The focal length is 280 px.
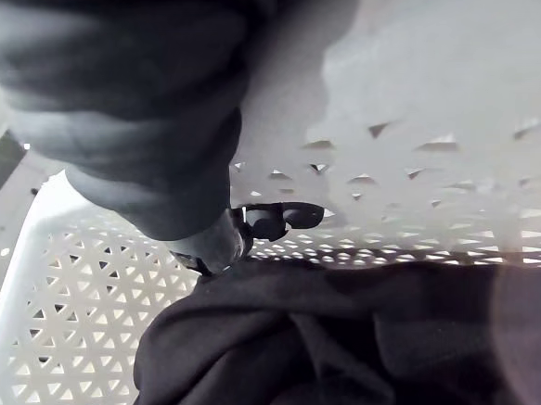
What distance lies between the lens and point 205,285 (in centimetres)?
16.0

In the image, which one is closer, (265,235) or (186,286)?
(265,235)

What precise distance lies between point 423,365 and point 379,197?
91 mm

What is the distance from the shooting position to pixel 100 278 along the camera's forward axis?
0.181 metres

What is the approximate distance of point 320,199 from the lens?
0.106m

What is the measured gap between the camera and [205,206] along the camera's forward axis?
0.257 feet

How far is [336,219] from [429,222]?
0.119 feet

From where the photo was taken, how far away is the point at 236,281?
153 millimetres

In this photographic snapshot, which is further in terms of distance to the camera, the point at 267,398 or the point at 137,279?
the point at 137,279

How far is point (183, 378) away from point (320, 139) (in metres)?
0.133

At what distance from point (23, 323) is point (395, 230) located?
0.672 feet

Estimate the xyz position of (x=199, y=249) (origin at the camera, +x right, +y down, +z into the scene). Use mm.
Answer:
(-23, 16, 91)

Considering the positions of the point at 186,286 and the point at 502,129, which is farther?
the point at 186,286

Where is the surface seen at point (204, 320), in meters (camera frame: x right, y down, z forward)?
(-0.035, 0.063, 0.148)

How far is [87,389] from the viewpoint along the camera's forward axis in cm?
16.8

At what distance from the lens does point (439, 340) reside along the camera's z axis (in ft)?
0.437

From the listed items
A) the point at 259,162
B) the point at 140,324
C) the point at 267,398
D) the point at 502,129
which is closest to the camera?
the point at 502,129

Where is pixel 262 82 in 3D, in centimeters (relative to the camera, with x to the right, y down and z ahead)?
(-0.2, -2.8, 6.6)

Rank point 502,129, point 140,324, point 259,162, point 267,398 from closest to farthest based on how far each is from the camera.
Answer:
point 502,129 < point 259,162 < point 267,398 < point 140,324

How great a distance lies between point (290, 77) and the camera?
64 millimetres

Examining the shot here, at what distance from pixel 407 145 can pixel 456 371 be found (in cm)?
12.3

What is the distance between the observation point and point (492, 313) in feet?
0.442

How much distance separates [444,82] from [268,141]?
4.4 cm
